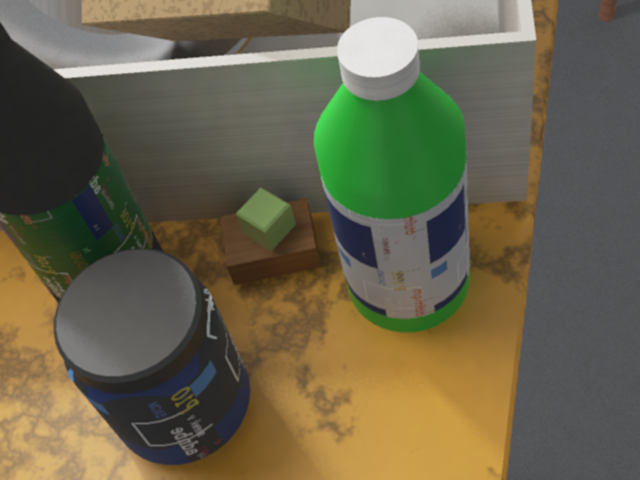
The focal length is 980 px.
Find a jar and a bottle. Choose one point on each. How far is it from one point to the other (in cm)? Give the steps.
Jar: pixel (153, 355), depth ~ 39.2 cm
Bottle: pixel (395, 181), depth ~ 38.5 cm
Offset in the image plane ~ 11.9 cm
Depth offset = 39.2 - 38.5 = 0.7 cm
Total distance = sqrt(offset in the image plane**2 + depth offset**2) = sqrt(11.9**2 + 0.7**2) = 11.9 cm
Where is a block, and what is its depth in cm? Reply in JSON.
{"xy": [276, 261], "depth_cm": 50.3}
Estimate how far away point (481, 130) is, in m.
0.471
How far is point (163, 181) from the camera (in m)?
0.514
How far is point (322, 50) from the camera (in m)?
0.434
